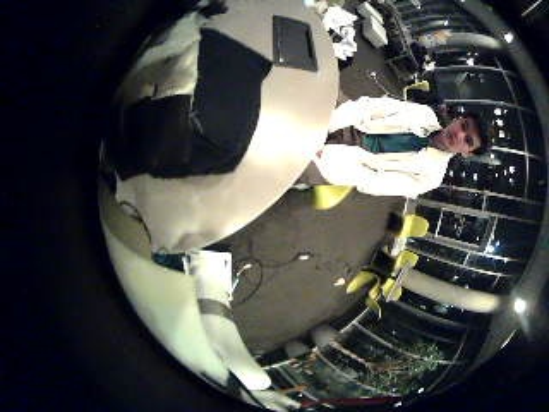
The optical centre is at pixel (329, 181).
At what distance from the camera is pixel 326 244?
144.0cm

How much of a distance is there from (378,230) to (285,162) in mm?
2431

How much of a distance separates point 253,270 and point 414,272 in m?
3.54

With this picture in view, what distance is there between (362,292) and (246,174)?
11.386 ft

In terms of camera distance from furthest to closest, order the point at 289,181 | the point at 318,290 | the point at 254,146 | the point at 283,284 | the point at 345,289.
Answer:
1. the point at 345,289
2. the point at 318,290
3. the point at 283,284
4. the point at 289,181
5. the point at 254,146

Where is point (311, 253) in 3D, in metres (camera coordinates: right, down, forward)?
(-0.200, 0.796, 1.309)

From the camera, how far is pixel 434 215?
117.82 inches

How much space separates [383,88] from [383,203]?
2147mm

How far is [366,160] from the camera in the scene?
597 millimetres

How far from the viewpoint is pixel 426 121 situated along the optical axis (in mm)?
482

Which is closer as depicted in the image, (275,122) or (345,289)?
(275,122)

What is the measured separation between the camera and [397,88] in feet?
7.95

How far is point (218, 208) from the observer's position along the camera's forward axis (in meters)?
0.20

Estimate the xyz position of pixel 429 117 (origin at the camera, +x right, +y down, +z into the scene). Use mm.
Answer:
(482, -306, 476)

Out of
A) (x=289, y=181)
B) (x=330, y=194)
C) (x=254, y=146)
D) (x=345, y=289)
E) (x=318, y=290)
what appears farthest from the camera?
(x=345, y=289)

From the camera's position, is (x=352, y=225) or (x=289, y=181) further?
(x=352, y=225)

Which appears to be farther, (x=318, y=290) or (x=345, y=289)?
(x=345, y=289)

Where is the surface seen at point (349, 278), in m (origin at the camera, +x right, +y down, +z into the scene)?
(0.338, 1.670, 1.863)

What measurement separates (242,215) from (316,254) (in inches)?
53.90

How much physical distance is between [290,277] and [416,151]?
1.57 metres

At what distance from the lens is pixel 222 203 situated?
0.662 ft

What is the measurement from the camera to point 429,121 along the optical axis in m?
0.48

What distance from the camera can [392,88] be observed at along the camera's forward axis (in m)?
2.22
